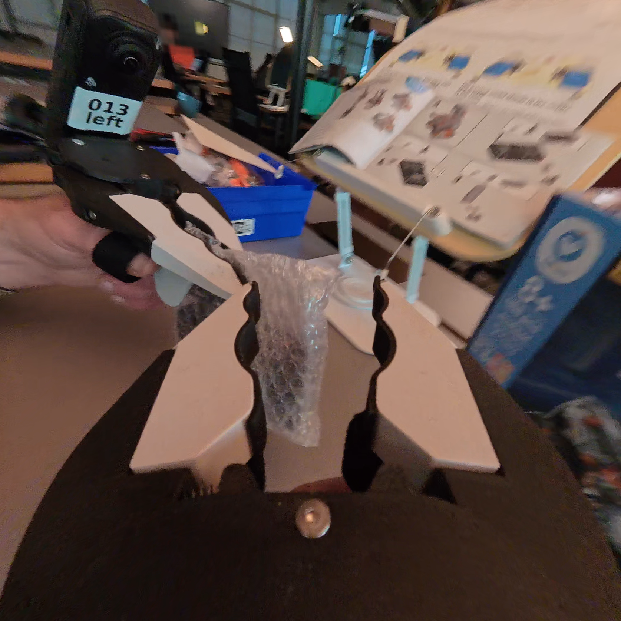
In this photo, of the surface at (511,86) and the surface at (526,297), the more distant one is the surface at (511,86).
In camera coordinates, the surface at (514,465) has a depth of 0.060 metres.
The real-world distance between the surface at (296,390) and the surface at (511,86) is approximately 0.382 metres.
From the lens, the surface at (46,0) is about 5.041 metres away.
